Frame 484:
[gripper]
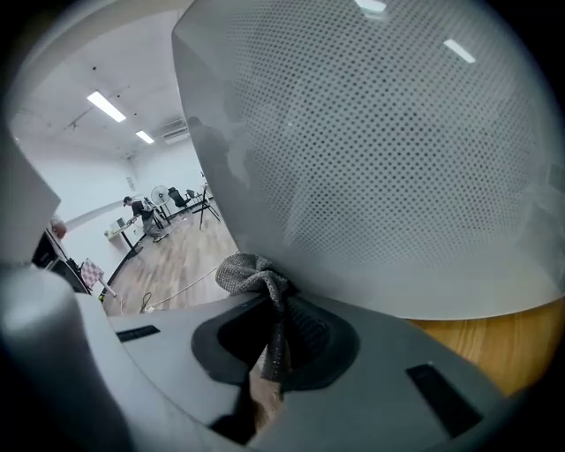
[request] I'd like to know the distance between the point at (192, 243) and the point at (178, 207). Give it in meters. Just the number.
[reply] 3.49
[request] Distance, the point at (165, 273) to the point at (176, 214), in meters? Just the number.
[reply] 4.15
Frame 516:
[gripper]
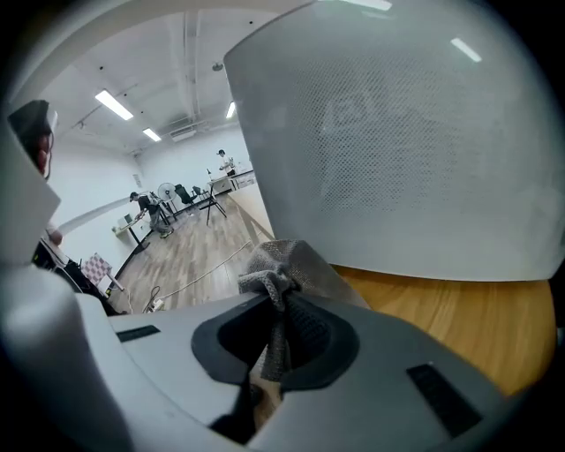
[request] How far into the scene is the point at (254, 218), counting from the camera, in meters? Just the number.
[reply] 0.35
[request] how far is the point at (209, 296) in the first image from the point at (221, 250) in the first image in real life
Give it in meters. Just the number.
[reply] 0.74
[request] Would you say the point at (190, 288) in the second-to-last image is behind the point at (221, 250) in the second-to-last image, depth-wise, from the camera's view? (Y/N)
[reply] N
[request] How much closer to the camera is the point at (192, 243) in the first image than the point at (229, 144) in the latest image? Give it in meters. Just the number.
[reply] 2.71
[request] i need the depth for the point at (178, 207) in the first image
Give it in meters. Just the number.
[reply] 4.39
